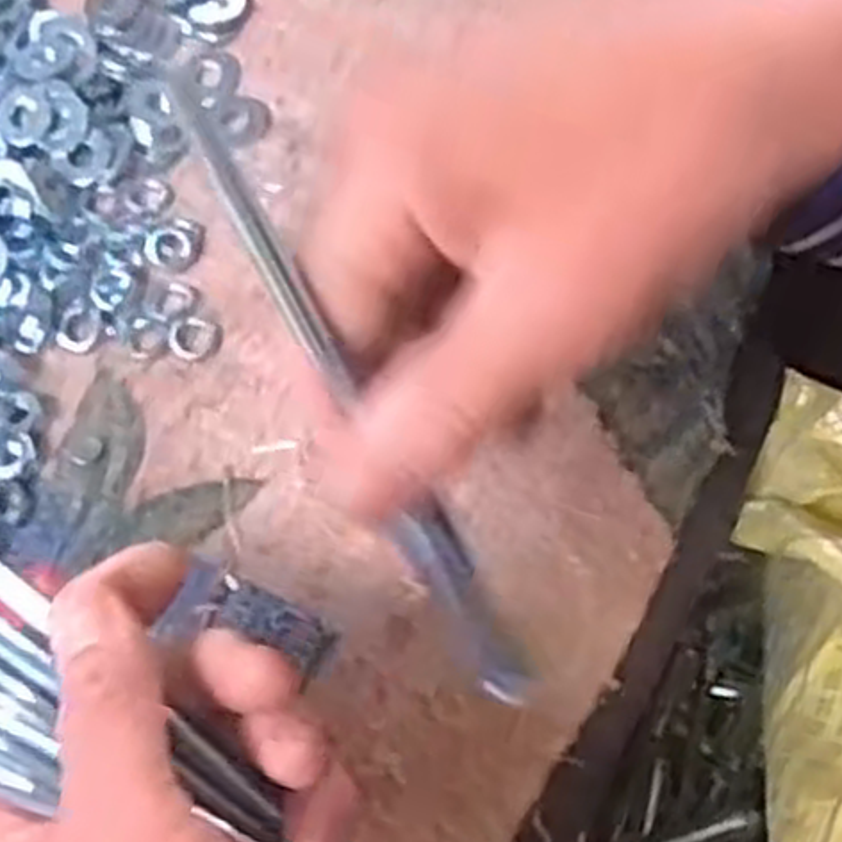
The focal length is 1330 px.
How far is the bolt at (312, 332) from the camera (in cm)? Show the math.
Edge pixels: (166, 97), (522, 699)
Physical size ≈ 14.0 cm
Apparent size = √((522 − 166)² + (699 − 97)²) = 699 px
Distance = focal length × physical size / apparent size = 1330 × 14.0 / 699 = 26.6 cm
